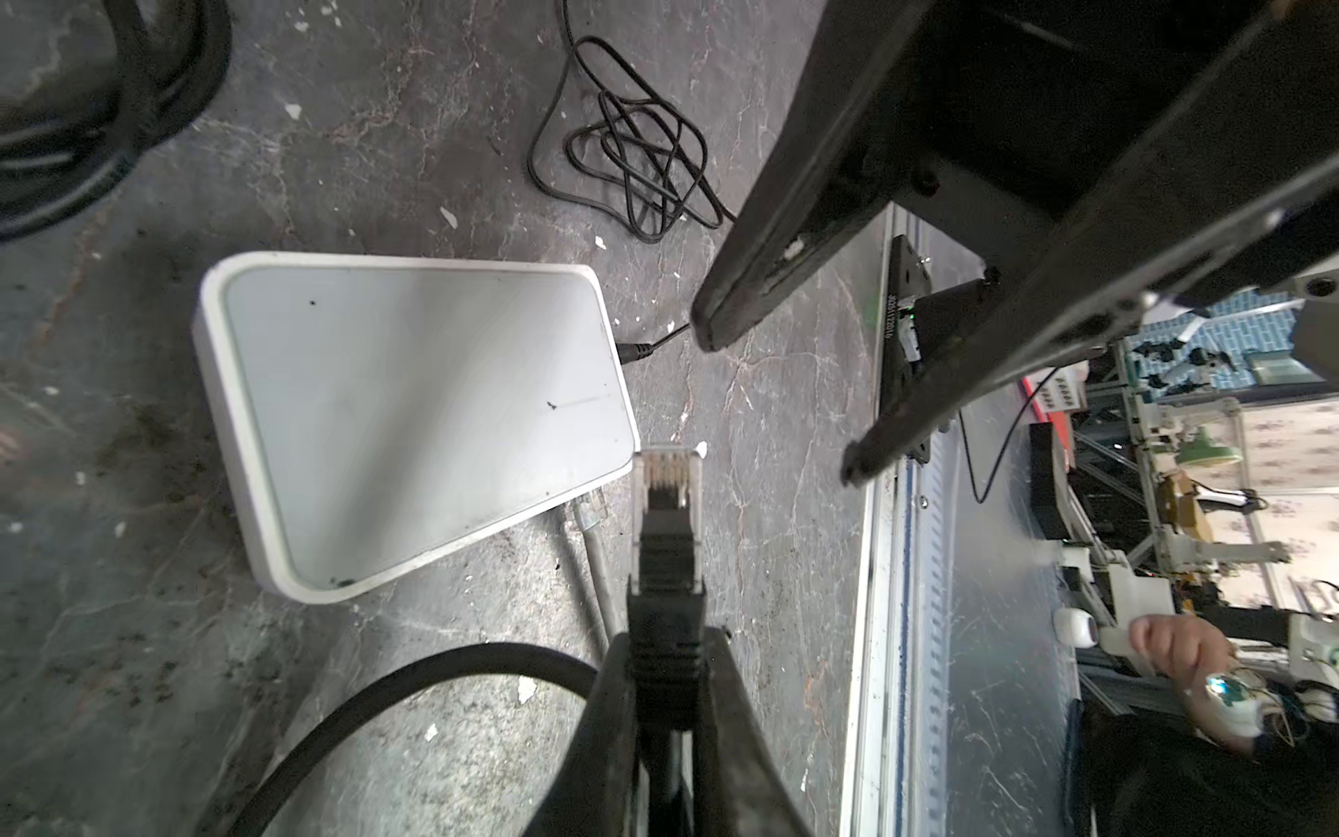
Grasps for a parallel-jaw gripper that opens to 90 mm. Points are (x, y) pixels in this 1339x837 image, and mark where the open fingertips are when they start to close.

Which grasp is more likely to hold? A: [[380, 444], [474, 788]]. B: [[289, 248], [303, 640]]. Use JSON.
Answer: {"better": "B", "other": "finger_hits_object"}

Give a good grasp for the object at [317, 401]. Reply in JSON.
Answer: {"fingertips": [[417, 251], [497, 559]]}

